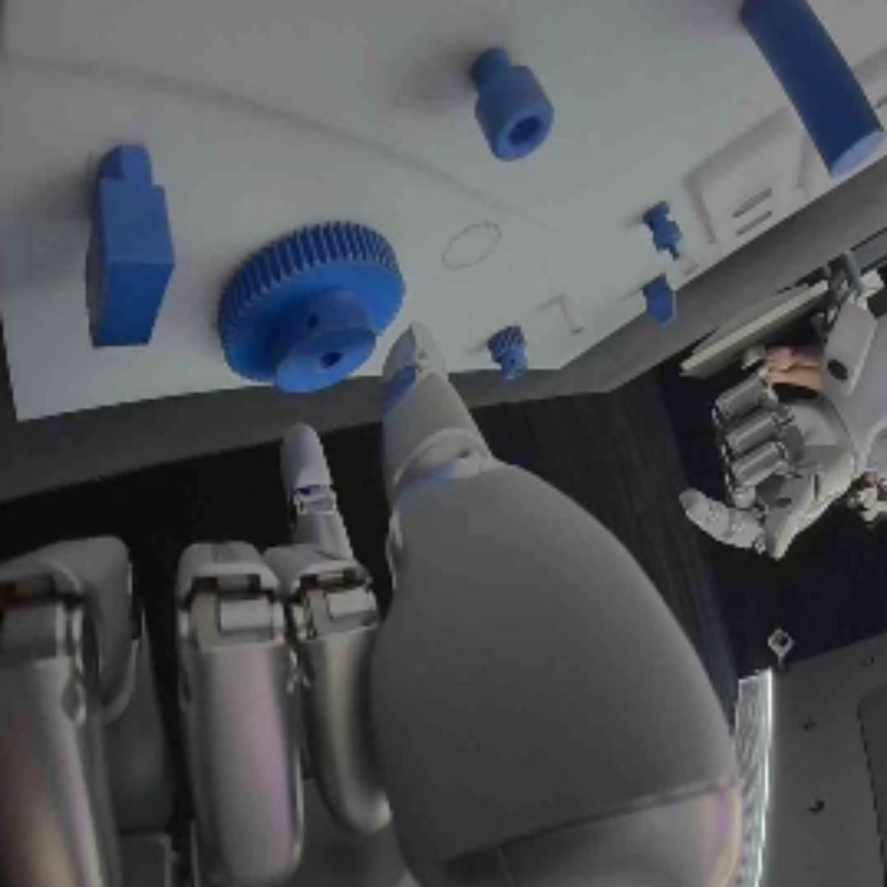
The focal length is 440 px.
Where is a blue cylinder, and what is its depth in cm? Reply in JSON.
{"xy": [512, 113], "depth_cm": 6.3}
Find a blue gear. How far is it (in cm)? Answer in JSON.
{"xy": [311, 305], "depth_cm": 11.9}
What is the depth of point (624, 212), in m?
0.164
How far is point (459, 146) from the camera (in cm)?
8.8
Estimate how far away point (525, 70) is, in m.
0.064
